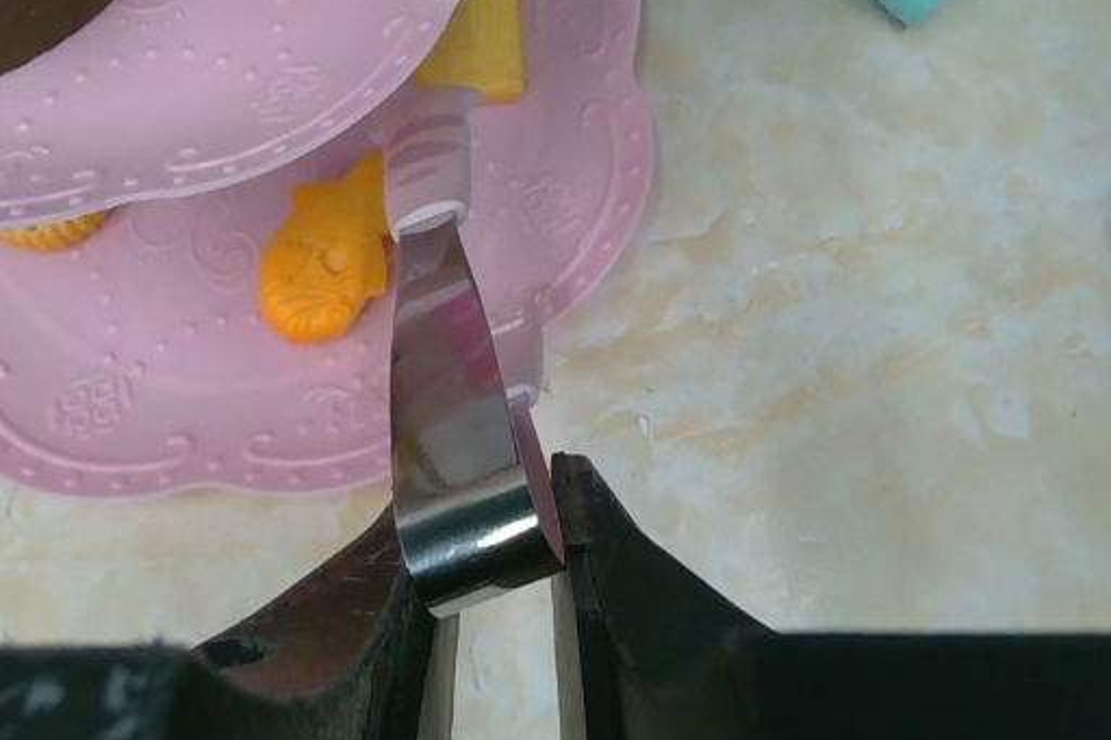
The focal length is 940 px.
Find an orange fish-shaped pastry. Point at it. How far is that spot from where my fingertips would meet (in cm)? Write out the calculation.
Where the fingertips would meet: pixel (513, 470), depth ≈ 14.9 cm
Orange fish-shaped pastry: pixel (324, 270), depth ≈ 27.1 cm
Ahead = object depth − fingertip depth = 27.1 − 14.9 = 12.2 cm
Right of the fingertips ≈ -5.8 cm
Down from the fingertips ≈ -4.1 cm
Total distance = √(ahead² + right² + down²) = √(12.2² + (-5.8)² + (-4.1)²) = 14.1 cm
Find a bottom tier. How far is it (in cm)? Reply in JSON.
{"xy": [120, 383], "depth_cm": 27.8}
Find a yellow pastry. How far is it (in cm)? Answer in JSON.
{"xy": [478, 61], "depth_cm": 26.6}
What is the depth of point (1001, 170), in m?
0.293
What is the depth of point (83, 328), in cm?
28.6
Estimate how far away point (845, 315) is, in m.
0.281
